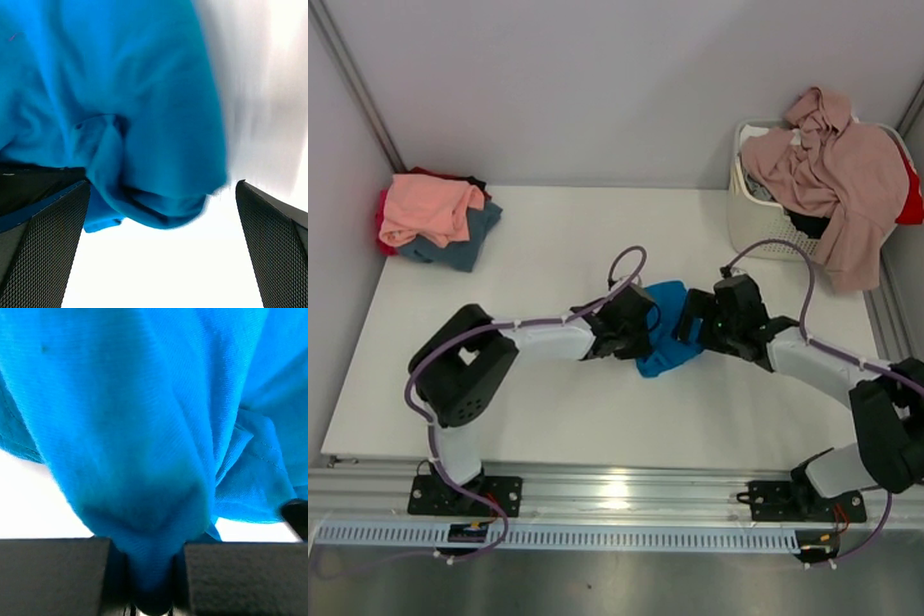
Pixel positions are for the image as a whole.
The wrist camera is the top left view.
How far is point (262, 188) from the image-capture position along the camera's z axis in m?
0.17

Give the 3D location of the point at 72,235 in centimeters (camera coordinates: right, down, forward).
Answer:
(-4.0, 4.0, 12.4)

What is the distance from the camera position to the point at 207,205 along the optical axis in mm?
197

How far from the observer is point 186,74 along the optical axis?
14.5 cm

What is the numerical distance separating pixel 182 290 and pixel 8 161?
18.3cm

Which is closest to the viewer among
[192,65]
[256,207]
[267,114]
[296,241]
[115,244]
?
[296,241]

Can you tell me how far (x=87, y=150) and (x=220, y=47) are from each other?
4.39 inches

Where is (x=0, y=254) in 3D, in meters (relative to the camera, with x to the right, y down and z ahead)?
(-0.043, 0.028, 0.071)

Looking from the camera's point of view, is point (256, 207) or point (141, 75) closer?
point (256, 207)

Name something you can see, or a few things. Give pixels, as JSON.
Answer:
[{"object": "blue t-shirt", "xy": [117, 96]}]

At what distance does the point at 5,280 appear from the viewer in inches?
2.92

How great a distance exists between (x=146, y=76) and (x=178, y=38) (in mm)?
29

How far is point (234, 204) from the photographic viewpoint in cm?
18.8

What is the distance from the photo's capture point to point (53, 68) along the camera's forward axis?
164 millimetres

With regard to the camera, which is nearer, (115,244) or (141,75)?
(141,75)

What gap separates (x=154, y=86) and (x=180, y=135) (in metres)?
0.03

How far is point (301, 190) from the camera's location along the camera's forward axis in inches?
6.46

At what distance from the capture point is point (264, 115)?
164mm
